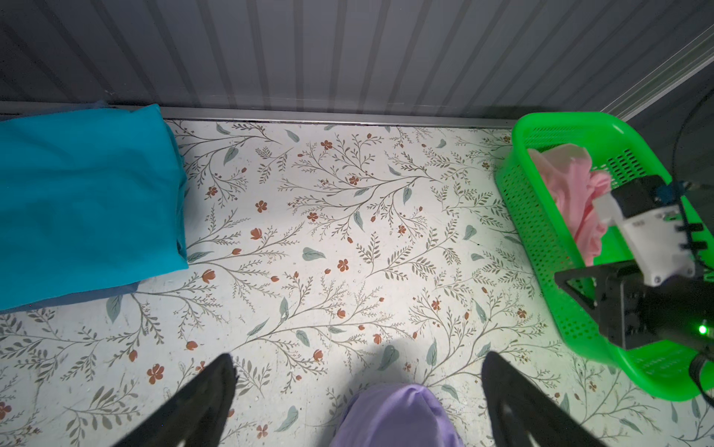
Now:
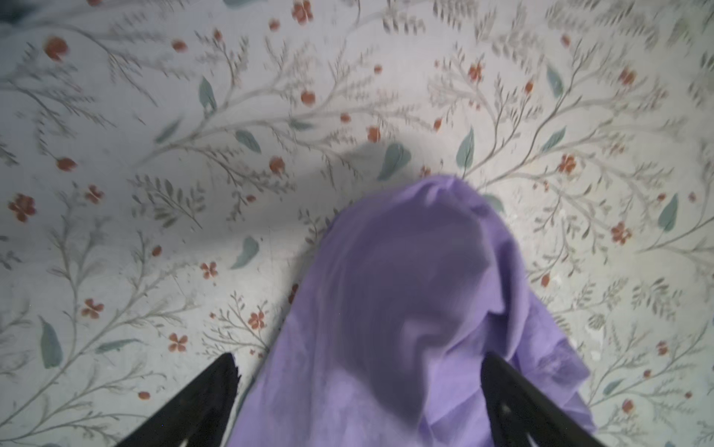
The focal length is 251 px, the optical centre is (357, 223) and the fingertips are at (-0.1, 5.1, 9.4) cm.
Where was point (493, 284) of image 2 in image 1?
out of view
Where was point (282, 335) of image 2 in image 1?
out of view
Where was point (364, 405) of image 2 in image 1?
out of view
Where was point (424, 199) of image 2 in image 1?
[408, 399]
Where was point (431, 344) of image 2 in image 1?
out of view
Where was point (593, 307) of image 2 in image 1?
out of view
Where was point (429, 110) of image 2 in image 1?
[410, 325]
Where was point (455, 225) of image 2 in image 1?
[423, 421]
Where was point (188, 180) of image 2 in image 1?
[262, 361]
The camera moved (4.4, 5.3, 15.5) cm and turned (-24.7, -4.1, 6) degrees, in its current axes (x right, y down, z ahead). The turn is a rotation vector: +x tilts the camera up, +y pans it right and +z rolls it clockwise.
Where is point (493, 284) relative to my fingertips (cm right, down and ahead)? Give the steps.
In image 1: out of view, so can't triangulate
Estimated depth ≈ 10.4 cm
Right of the camera = (x − centre x) × depth / focal length = (493 − 357) × 10.4 / 251 = 5.6 cm
Down from the camera = (y − centre y) × depth / focal length = (284 − 223) × 10.4 / 251 = 2.5 cm
Offset = (right, down, depth) − fingertips = (5.6, 2.5, 10.4) − (-0.1, 5.1, 9.4) = (5.7, -2.6, 1.0) cm
Between the fingers? no
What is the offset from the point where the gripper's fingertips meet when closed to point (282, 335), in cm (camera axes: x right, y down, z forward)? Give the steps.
In image 1: out of view, so can't triangulate
Estimated depth ≈ 17.1 cm
Right of the camera ≈ -5.1 cm
Down from the camera ≈ 7.2 cm
Offset = (right, down, depth) − fingertips = (-5.1, 7.2, 17.1) − (-0.1, 5.1, 9.4) = (-5.0, 2.1, 7.7) cm
Between the fingers? no
